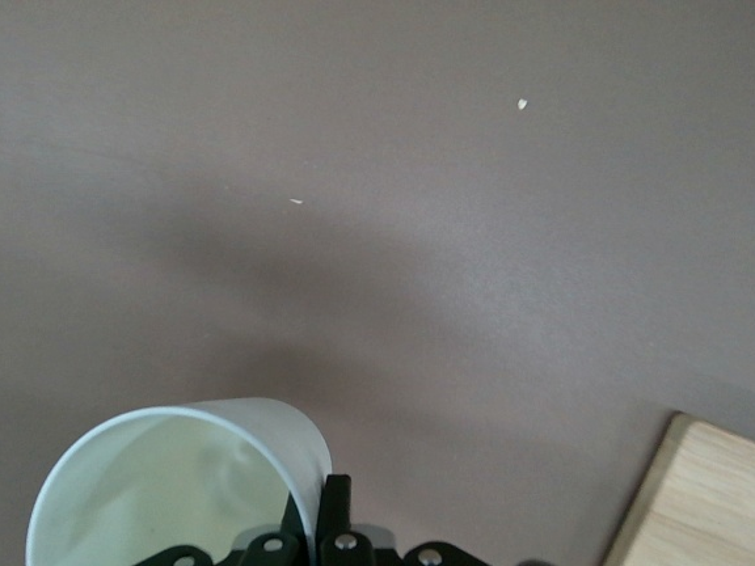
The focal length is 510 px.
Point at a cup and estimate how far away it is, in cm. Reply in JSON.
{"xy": [163, 477], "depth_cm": 18.6}
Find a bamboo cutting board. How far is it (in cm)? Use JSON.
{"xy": [687, 564], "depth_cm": 25.5}
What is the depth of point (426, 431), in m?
0.275
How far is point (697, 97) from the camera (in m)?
0.249
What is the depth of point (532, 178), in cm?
25.9
